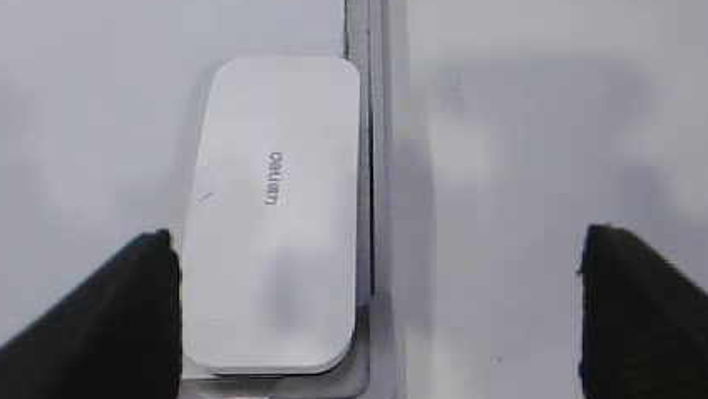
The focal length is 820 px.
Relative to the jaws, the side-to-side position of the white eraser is 1.4 inches to the left.
